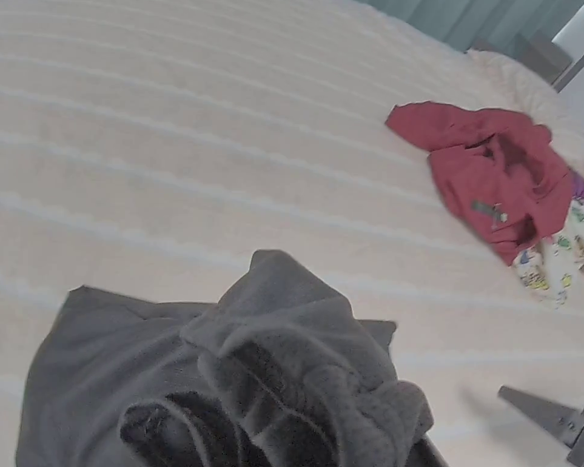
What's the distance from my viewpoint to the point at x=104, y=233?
289 millimeters.
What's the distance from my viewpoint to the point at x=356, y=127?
493 millimeters.
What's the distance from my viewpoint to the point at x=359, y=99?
551 millimeters.
